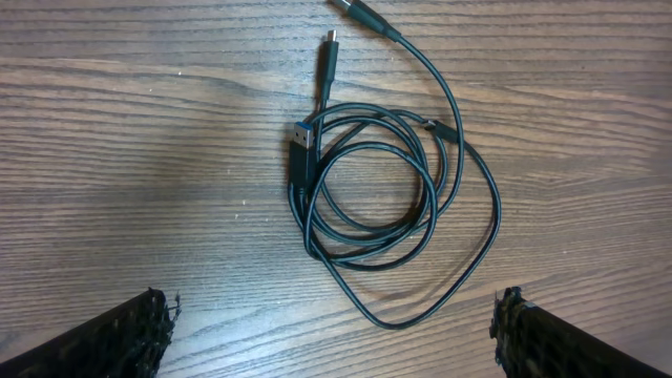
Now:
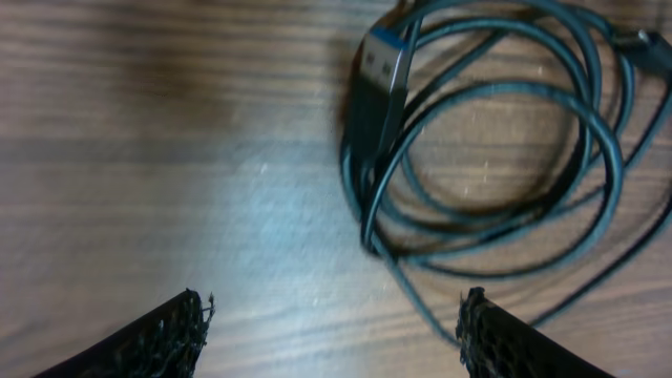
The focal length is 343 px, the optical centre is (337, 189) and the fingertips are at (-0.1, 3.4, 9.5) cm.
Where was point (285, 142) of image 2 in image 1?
[257, 185]
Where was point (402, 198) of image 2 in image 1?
[331, 219]
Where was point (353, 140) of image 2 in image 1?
[292, 178]
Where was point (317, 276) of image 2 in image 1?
[279, 281]
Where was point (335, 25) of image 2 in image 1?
[282, 122]
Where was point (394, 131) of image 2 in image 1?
[313, 170]
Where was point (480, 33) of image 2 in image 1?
[355, 123]
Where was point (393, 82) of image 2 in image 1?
[308, 143]
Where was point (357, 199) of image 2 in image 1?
[300, 217]
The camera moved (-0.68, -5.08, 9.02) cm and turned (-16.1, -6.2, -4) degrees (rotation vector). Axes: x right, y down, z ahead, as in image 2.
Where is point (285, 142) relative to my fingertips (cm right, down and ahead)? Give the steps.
Same point in image 1: (257, 185)
Lens distortion: small
Corrected for the turn = (257, 185) rotated by (16.1, 6.2, 4) degrees = (297, 82)
Parallax in y = 82 − 142 = -60 px
Pixels from centre = 82 − 189 = -107 px
Depth = (focal length × move down − pixels from centre × move ahead) / parallax = (343 × (-5.08) − (-107) × 9.02) / (-60) = (-1742.44 − (-965.14)) / (-60) = -777.3 / (-60) = 13.0 cm
Right of the camera = (x − centre x) × depth / focal length = (285 − 337) × 13.0 / 343 = -2.0 cm
Down from the camera = (y − centre y) × depth / focal length = (142 − 189) × 13.0 / 343 = -1.8 cm
From the fingertips = (right, down, depth) − fingertips = (-2.0, -1.8, 13.0) − (-0.1, 3.4, 9.5) = (-1.9, -5.2, 3.5) cm
Would closing now pinch that exact spot? no
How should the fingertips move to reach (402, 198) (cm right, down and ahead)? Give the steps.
Same point in image 1: (331, 219)
Lens distortion: small
Corrected for the turn = (331, 219) rotated by (16.1, 6.2, 4) degrees = (370, 122)
Parallax in y = 122 − 198 = -76 px
Pixels from centre = 122 − 189 = -67 px
Depth = (focal length × move down − pixels from centre × move ahead) / parallax = (343 × (-5.08) − (-67) × 9.02) / (-76) = (-1742.44 − (-604.34)) / (-76) = -1138.1 / (-76) = 15.0 cm
Right of the camera = (x − centre x) × depth / focal length = (402 − 337) × 15.0 / 343 = 2.8 cm
Down from the camera = (y − centre y) × depth / focal length = (198 − 189) × 15.0 / 343 = 0.4 cm
From the fingertips = (right, down, depth) − fingertips = (2.8, 0.4, 15.0) − (-0.1, 3.4, 9.5) = (2.9, -3.0, 5.5) cm
Would closing now pinch that exact spot? no
